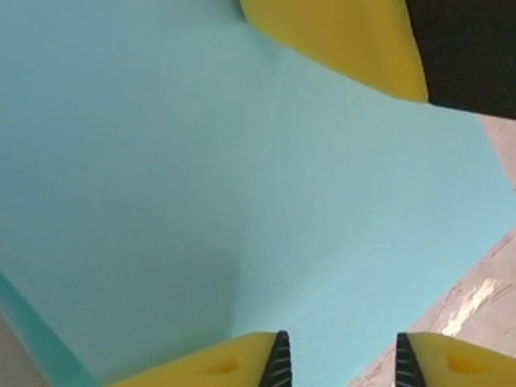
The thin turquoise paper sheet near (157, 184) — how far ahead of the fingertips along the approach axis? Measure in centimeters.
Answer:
1.8 cm
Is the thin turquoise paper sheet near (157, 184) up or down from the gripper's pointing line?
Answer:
up
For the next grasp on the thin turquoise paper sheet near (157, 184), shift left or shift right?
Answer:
left
